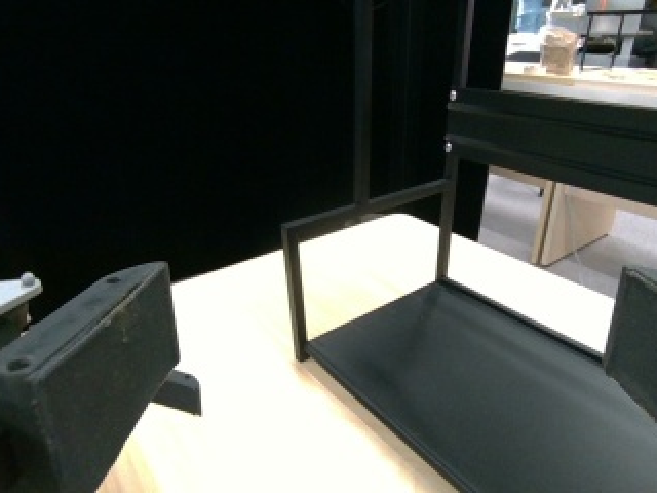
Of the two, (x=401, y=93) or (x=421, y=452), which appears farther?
(x=401, y=93)

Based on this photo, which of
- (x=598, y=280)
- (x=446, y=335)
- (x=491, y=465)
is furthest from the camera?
(x=598, y=280)

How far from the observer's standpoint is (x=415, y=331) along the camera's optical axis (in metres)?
0.413

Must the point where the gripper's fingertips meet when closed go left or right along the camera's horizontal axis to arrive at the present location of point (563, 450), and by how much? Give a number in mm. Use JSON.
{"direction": "right", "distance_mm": 148}

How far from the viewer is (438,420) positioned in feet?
1.060

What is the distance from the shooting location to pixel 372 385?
0.352m

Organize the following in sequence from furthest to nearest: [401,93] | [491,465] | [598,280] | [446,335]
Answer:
[598,280]
[401,93]
[446,335]
[491,465]

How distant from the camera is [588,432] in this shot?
0.311 meters

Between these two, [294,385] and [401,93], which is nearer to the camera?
[294,385]

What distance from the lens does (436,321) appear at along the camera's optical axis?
42.7cm

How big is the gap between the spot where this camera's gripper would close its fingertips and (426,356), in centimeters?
29.3

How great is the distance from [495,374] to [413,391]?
0.239 feet

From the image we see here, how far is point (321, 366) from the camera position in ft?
1.249

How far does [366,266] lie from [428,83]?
2.660ft

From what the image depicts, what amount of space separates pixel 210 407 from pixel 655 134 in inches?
14.50

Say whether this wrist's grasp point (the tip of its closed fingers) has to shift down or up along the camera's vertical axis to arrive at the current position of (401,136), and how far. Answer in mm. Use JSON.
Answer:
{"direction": "up", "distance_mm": 313}

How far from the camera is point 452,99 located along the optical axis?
40.7 centimetres

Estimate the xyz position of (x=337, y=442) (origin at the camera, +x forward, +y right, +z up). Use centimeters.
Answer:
(31.4, 0.7, -13.8)

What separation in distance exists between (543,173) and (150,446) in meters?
0.361

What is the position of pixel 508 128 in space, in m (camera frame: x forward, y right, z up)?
(0.371, 0.152, 0.100)

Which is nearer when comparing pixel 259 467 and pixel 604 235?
pixel 259 467

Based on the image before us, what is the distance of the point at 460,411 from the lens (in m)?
0.329

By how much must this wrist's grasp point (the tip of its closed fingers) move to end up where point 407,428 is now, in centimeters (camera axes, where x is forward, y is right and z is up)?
(20.5, 4.3, -12.3)

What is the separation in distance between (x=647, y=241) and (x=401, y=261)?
6.407 feet

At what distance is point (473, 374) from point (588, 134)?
0.205 meters

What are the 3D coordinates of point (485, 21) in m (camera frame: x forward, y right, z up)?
(1.142, 0.410, 0.586)

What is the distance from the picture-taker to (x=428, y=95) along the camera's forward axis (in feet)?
3.924
